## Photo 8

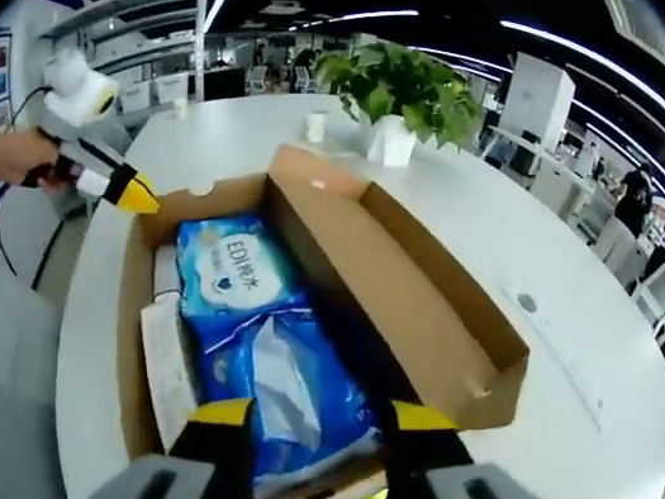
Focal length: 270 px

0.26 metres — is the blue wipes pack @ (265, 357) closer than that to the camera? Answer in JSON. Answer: {"result": true}
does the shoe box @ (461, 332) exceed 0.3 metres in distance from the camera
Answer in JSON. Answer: {"result": false}
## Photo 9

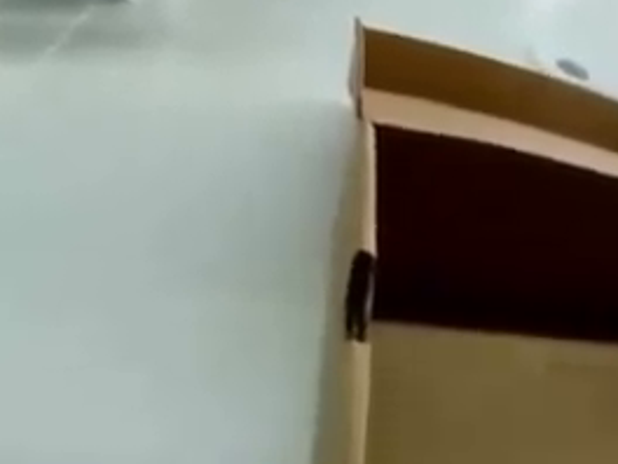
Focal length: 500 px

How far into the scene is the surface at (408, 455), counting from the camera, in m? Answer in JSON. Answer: {"result_m": 0.181}
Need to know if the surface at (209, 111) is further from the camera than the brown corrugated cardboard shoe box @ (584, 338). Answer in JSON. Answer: {"result": true}
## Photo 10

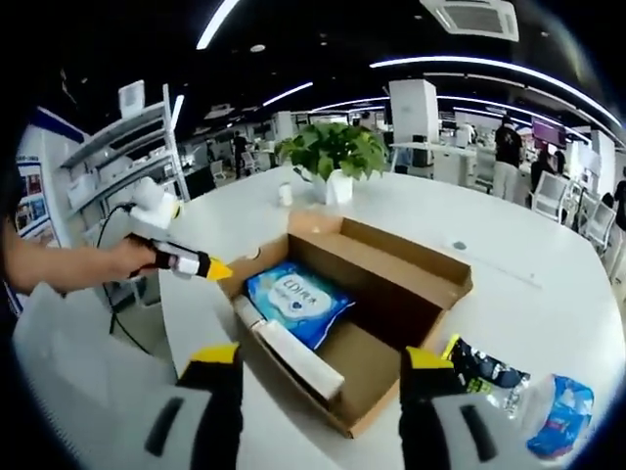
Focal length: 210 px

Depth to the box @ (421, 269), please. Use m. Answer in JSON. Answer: {"result_m": 0.342}
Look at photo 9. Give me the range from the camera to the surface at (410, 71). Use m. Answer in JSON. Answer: {"result_m": 0.311}
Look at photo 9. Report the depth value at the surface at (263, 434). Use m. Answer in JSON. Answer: {"result_m": 0.186}
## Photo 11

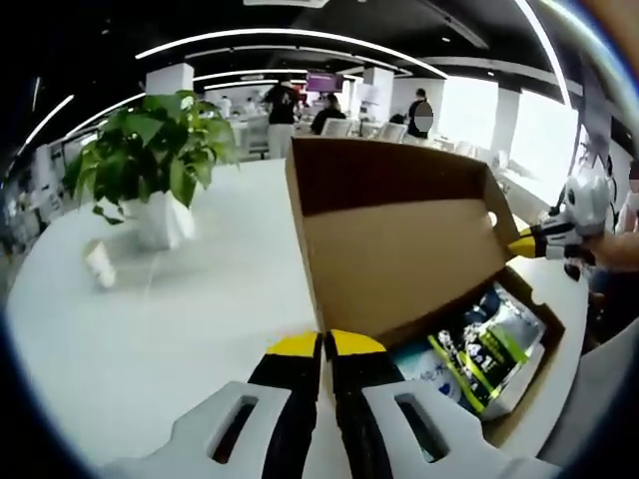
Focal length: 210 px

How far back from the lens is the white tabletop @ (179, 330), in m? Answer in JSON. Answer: {"result_m": 0.215}
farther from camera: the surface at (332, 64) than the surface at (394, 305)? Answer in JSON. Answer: {"result": true}
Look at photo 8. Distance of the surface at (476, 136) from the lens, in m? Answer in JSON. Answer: {"result_m": 4.218}
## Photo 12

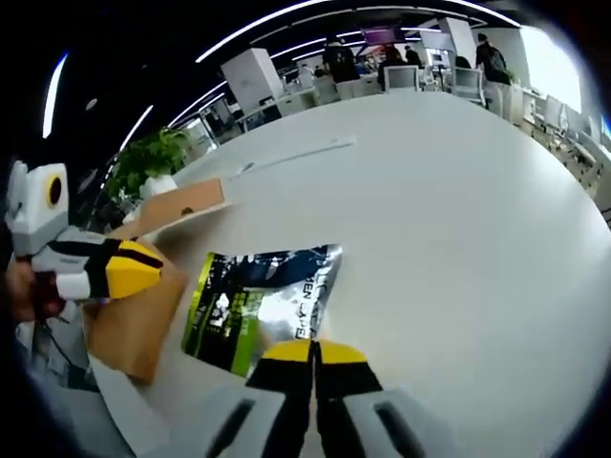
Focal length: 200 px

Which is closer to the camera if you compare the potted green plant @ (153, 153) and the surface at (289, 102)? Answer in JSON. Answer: {"result": "potted green plant @ (153, 153)"}
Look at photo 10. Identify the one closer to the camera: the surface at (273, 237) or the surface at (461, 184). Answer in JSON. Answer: {"result": "surface at (273, 237)"}
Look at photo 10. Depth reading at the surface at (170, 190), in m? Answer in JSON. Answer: {"result_m": 1.642}
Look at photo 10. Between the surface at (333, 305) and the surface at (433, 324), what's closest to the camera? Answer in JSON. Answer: {"result": "surface at (433, 324)"}
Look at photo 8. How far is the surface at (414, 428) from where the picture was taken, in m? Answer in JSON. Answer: {"result_m": 0.080}
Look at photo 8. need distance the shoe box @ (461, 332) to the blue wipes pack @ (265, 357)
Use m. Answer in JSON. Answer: {"result_m": 0.187}
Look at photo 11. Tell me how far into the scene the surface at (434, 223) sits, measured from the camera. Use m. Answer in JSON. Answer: {"result_m": 0.218}
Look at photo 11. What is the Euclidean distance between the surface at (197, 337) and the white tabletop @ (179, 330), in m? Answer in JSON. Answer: {"result_m": 0.033}
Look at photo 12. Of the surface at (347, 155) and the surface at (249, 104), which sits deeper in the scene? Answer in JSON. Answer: {"result": "surface at (249, 104)"}
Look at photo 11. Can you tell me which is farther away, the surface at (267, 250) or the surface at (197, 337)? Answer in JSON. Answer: {"result": "surface at (267, 250)"}
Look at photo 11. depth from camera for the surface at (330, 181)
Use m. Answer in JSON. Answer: {"result_m": 0.185}
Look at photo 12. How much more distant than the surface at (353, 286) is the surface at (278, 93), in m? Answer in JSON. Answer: {"result_m": 3.964}
